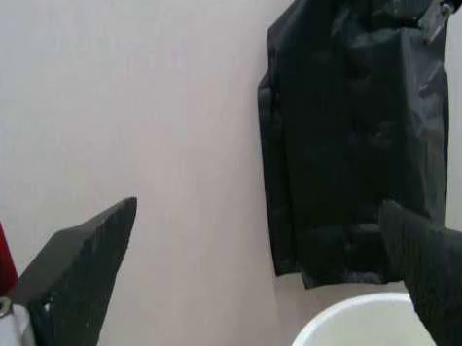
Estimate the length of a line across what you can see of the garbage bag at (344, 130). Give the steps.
Real span ≈ 30.4 cm
Opposite edges: (260, 130), (447, 130)
Span in pixels = 447 − 260 = 187 px
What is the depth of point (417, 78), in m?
0.46
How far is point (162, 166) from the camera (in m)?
0.52
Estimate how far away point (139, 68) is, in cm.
47.6
